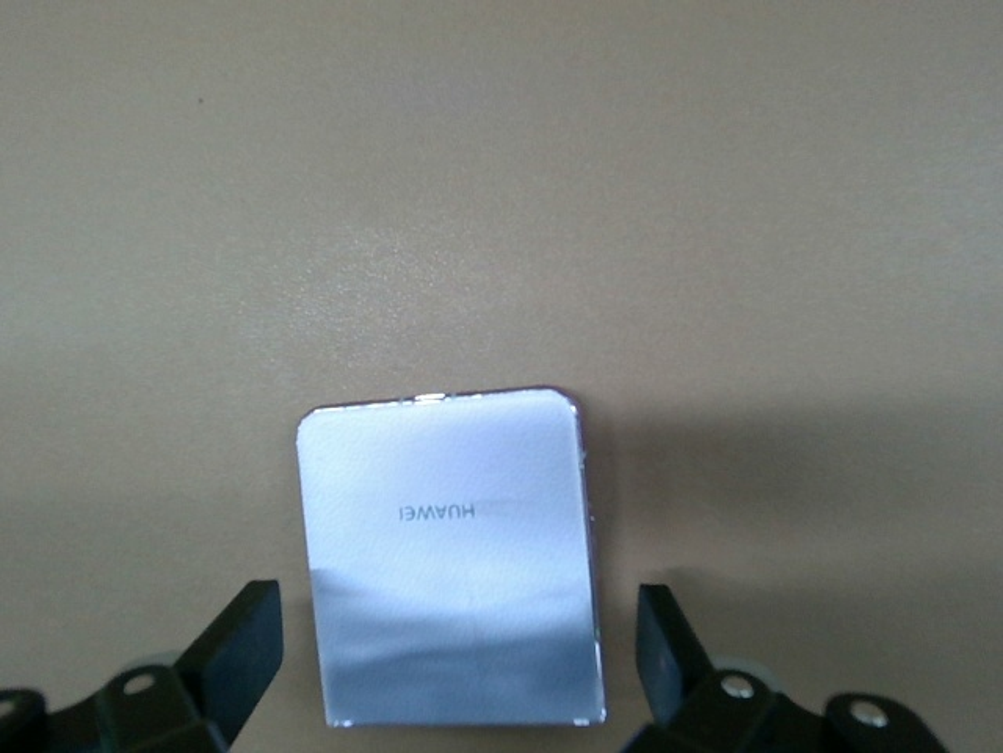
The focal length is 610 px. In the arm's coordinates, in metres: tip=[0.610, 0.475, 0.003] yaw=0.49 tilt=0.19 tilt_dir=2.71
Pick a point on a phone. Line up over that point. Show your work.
Phone: at (450, 549)
Where the gripper would land: (465, 599)
Error right in the picture ~ -0.002 m
Error up in the picture ~ 0.016 m
Picture right, in the arm's axes = (cos(yaw), sin(yaw)) = (cos(0.49), sin(0.49)) = (0.882, 0.471)
Picture up, in the arm's axes = (-sin(yaw), cos(yaw)) = (-0.471, 0.882)
Move = error right * picture right + error up * picture up = -0.002 * (0.882, 0.471) + 0.016 * (-0.471, 0.882) = (-0.009, 0.013) m
Target = tip + move = (0.610, 0.475) + (-0.009, 0.013) = (0.601, 0.488) m
Length of the move = sqrt((-0.009)**2 + 0.013**2) = 0.016 m
Lined up already (within 0.02 m)? 0.016 < 0.02, so yes
